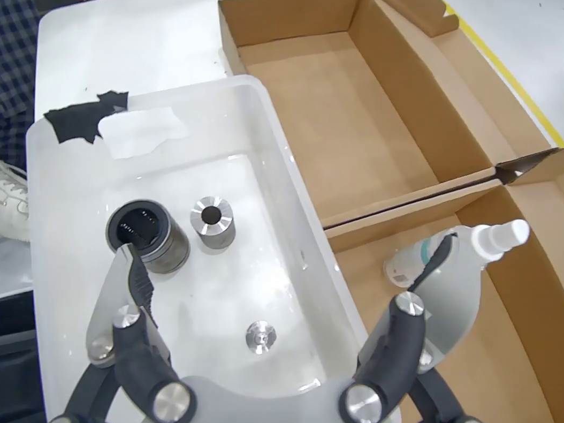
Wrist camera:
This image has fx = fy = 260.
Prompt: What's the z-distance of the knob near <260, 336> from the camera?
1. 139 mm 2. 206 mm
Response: 2. 206 mm

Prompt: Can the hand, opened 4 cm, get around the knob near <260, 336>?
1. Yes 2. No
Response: 1. Yes

